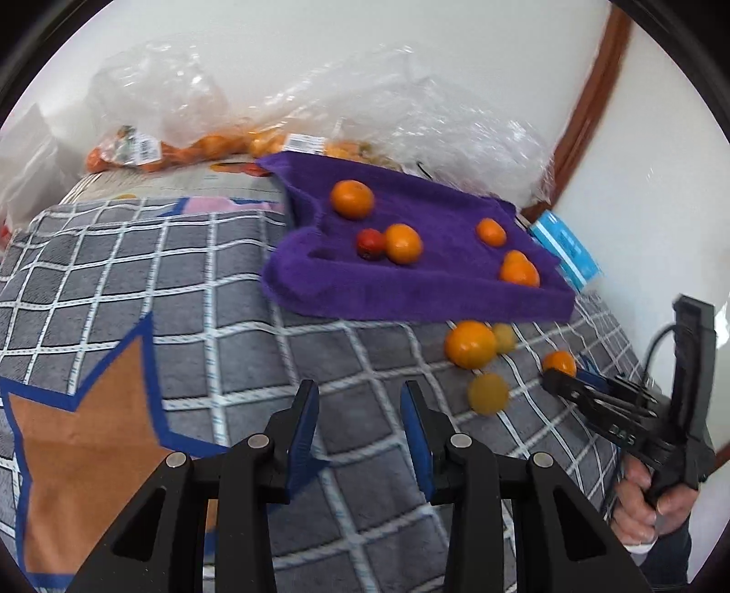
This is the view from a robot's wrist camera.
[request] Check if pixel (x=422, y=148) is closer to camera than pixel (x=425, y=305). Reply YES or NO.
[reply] NO.
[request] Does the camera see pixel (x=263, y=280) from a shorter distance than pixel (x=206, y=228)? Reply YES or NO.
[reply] YES.
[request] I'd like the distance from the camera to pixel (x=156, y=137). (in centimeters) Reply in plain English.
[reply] 19.2 centimetres or so.
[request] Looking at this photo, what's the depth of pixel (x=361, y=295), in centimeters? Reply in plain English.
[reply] Roughly 16.3 centimetres from the viewpoint.
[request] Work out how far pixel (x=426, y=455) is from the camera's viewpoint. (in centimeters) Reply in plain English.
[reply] That's 7.3 centimetres.
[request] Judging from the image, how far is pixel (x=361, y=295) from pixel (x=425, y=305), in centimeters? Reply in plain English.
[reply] 4.8 centimetres
